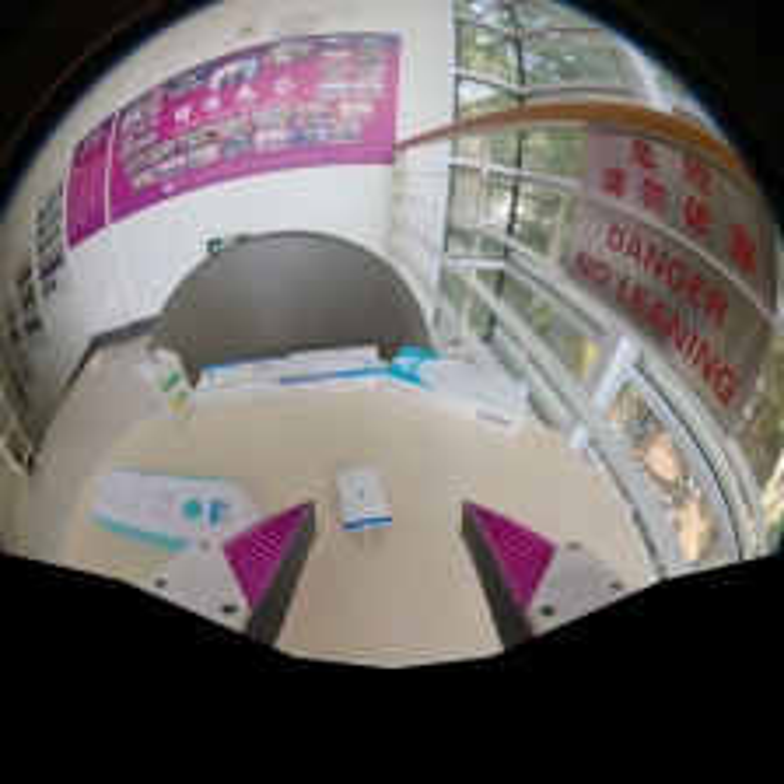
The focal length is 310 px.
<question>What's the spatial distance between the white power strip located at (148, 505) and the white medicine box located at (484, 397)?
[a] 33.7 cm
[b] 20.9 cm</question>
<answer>a</answer>
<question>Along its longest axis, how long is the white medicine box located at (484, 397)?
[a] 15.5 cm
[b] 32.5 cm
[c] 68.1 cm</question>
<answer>a</answer>
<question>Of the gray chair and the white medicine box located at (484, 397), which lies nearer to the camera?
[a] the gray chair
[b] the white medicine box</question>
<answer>b</answer>
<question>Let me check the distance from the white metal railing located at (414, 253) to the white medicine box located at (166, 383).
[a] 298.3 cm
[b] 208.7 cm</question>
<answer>b</answer>
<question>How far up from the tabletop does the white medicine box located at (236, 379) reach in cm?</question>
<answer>1.6 cm</answer>
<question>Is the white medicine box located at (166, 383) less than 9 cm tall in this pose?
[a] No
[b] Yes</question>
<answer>b</answer>
